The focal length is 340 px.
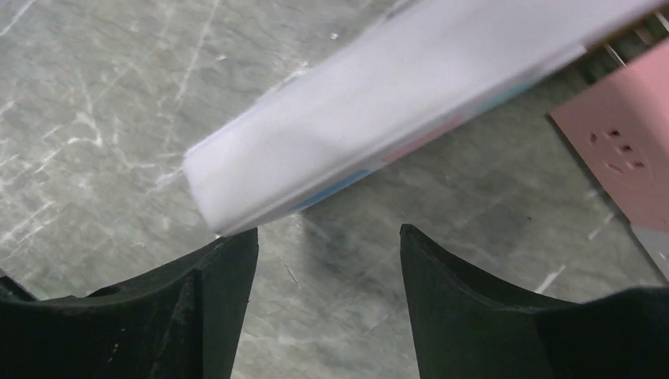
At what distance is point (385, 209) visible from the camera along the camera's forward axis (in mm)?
176

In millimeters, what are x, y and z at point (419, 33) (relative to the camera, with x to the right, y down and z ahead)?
(20, -40, 88)

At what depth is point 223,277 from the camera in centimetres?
11.0

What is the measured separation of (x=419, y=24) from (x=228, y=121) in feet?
0.420

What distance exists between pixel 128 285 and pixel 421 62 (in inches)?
3.60

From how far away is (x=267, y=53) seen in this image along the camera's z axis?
17.8cm

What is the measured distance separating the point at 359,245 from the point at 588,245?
0.109 metres

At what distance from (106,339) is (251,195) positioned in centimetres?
5.1

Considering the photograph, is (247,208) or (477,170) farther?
(477,170)

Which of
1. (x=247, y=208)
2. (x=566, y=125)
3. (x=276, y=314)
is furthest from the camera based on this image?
(x=276, y=314)

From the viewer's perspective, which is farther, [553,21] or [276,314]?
[276,314]

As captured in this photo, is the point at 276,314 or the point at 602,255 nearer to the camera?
the point at 602,255

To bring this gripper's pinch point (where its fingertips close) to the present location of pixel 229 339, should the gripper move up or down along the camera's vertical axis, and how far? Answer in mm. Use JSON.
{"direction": "down", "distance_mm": 33}

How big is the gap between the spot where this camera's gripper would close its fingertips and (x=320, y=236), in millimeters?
36

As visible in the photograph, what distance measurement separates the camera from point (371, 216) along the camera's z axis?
0.582ft

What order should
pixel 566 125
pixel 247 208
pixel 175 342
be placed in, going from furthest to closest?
pixel 566 125, pixel 247 208, pixel 175 342

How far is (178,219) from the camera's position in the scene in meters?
0.199

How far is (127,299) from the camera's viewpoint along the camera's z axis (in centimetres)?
6.8

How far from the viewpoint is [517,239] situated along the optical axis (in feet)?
0.542

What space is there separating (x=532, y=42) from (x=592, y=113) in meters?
0.058

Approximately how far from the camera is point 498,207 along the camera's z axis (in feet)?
0.542

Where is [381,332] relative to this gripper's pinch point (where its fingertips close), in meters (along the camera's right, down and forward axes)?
(0.028, 0.059, 0.034)

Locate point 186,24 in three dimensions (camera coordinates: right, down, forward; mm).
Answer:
(-84, -89, 185)

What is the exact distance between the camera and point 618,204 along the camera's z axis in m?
0.145

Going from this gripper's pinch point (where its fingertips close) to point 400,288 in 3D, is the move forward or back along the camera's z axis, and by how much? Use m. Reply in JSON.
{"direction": "forward", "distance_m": 0.029}

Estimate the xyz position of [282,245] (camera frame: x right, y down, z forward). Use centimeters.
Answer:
(-3.2, 3.1, 18.8)

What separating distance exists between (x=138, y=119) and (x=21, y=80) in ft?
0.278
